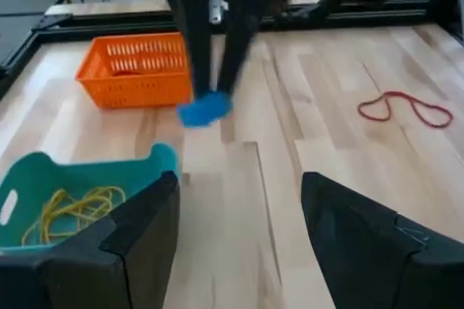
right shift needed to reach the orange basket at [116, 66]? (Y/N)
N.
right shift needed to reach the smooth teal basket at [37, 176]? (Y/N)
N.
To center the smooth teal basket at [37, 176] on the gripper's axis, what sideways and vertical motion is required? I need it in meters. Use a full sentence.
It's 0.178 meters left and 0.098 meters down in the gripper's frame.
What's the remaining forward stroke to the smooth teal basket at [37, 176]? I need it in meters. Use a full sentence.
The axial distance from the jaws to the smooth teal basket at [37, 176] is 0.188 meters.
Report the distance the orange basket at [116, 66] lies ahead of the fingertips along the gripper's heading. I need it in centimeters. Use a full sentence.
The forward offset of the orange basket at [116, 66] from the gripper's fingertips along the tool axis is 41.8 centimeters.
